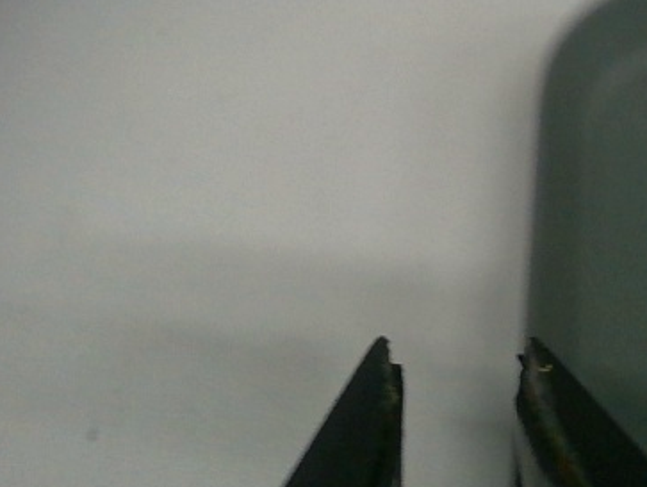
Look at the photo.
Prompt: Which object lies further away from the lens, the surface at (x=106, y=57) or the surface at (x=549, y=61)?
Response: The surface at (x=106, y=57)

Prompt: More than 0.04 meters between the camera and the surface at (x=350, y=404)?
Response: Yes

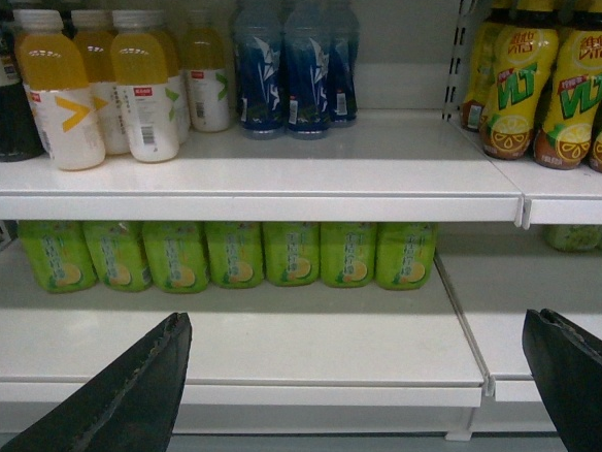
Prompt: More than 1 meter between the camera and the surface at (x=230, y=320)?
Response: No

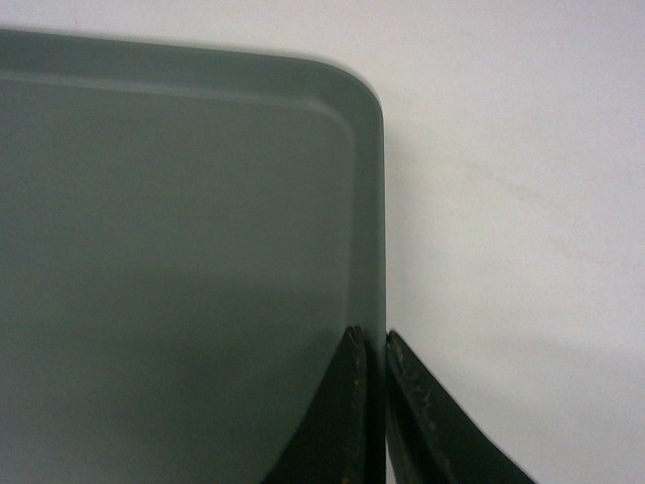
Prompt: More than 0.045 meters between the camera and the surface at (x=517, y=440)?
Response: Yes

